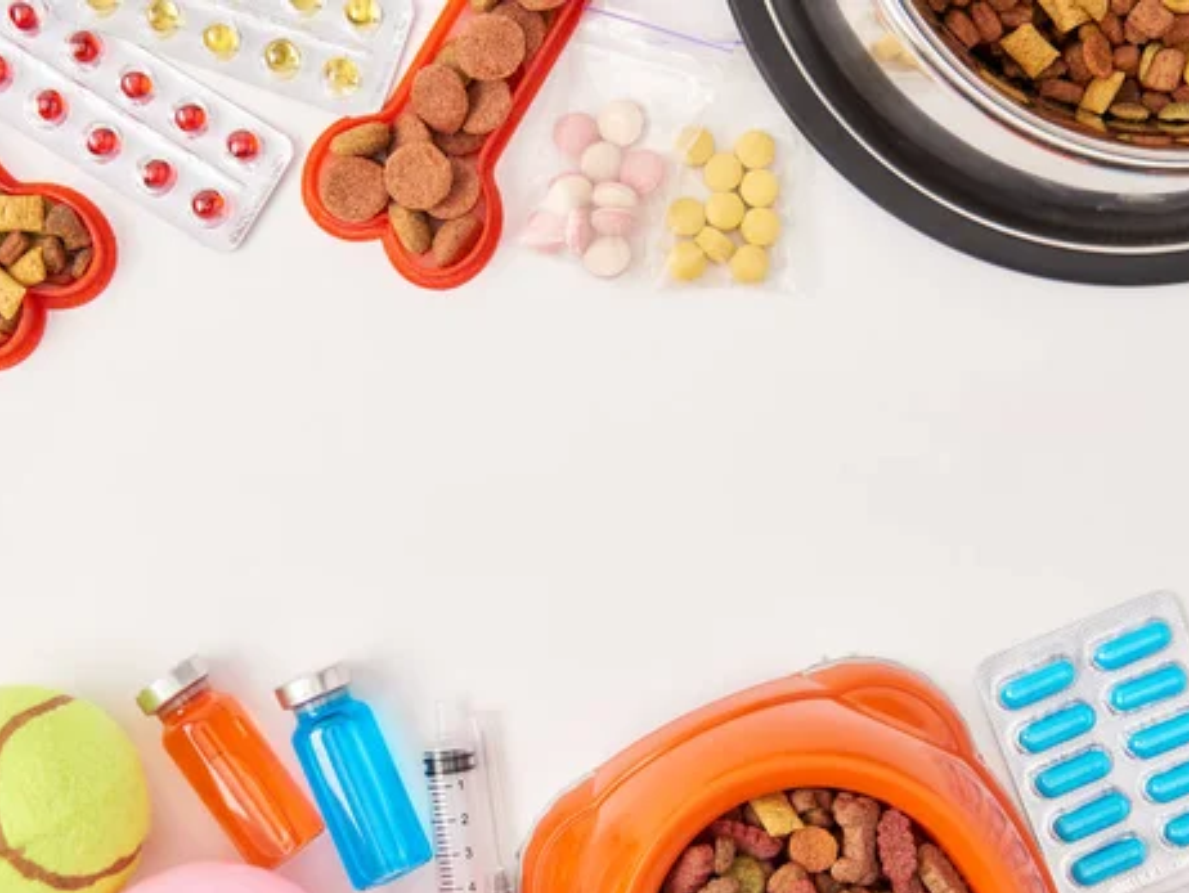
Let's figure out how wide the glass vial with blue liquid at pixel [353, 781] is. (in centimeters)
2.2cm
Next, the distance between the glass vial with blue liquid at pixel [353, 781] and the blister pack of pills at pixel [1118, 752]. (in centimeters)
20.0cm
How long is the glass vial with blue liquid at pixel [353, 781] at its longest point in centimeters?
5.8cm
